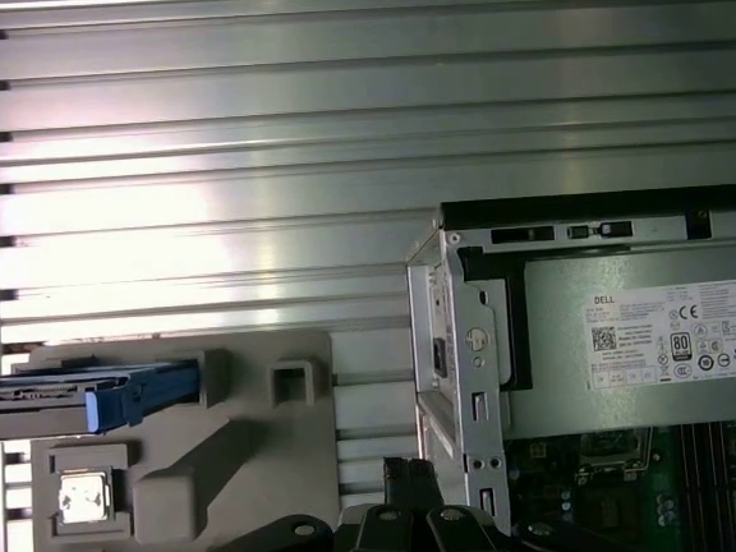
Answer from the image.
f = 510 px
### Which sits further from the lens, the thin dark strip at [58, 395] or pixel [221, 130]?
Pixel [221, 130].

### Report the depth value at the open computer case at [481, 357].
About 20.1 centimeters.

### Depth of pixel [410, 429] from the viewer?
About 36.7 centimeters.

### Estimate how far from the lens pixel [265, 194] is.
About 38.1 centimeters.

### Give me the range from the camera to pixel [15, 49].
About 38.9 centimeters.

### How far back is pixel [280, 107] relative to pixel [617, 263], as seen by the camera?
About 16.9 centimeters.

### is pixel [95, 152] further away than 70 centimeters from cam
No.

